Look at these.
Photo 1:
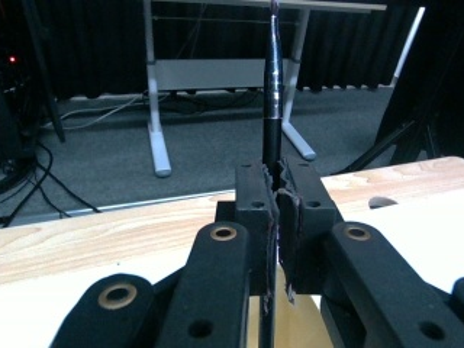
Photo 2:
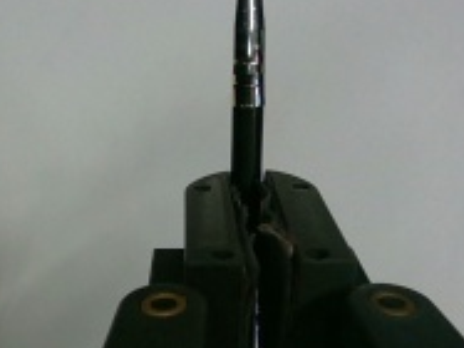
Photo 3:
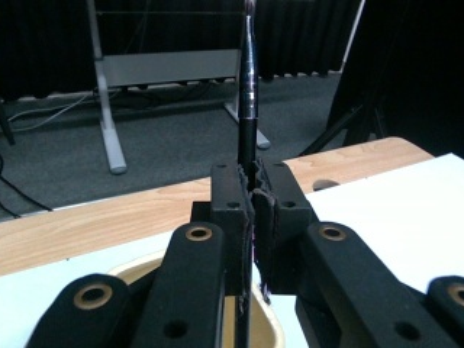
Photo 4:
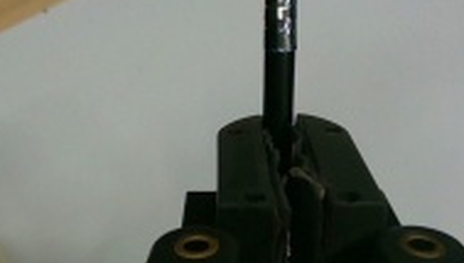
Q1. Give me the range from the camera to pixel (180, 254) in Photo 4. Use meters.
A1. The distance between the lens and pixel (180, 254) in Photo 4 is 0.07 m.

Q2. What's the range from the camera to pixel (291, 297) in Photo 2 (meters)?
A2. Pixel (291, 297) in Photo 2 appears at a camera distance of 0.08 m.

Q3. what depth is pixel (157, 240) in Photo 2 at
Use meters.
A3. In camera coordinates, pixel (157, 240) in Photo 2 has a depth of 0.23 m.

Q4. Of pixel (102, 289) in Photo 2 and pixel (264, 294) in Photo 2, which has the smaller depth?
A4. Of pixel (102, 289) in Photo 2 and pixel (264, 294) in Photo 2, the lower depth value goes to pixel (264, 294) in Photo 2.

